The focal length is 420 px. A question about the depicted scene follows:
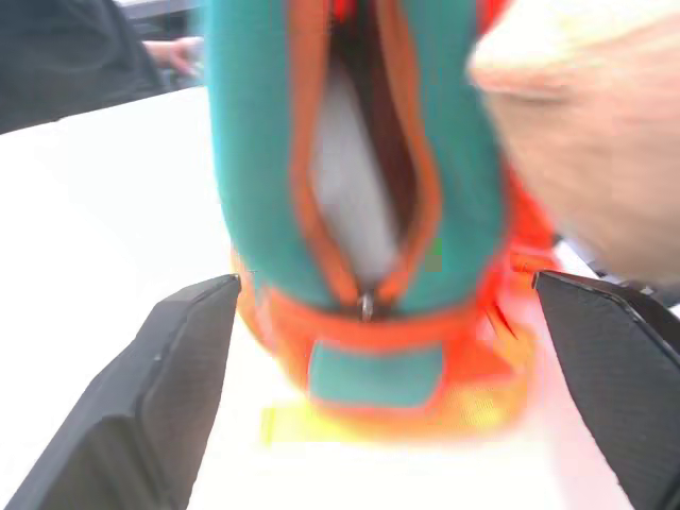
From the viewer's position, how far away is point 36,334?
0.284 metres

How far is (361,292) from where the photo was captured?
0.124 metres

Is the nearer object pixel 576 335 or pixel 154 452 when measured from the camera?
pixel 154 452

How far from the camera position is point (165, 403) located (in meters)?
0.063

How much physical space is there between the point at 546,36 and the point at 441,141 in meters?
0.030

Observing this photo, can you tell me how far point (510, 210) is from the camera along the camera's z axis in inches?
4.33

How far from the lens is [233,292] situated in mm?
96

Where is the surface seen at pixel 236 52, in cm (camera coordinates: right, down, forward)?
(-2.1, -4.1, 8.3)

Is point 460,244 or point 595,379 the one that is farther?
point 460,244

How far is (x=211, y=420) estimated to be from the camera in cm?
8.1

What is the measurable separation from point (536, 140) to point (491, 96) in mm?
13

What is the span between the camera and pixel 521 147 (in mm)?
87

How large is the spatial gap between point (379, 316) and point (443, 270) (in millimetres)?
23

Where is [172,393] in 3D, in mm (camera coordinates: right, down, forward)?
(-26, 21, 65)

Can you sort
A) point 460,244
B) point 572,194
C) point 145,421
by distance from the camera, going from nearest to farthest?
1. point 145,421
2. point 572,194
3. point 460,244

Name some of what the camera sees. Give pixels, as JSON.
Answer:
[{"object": "white box", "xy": [356, 203]}]

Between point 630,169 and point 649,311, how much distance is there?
0.083 ft

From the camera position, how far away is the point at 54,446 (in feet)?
0.179
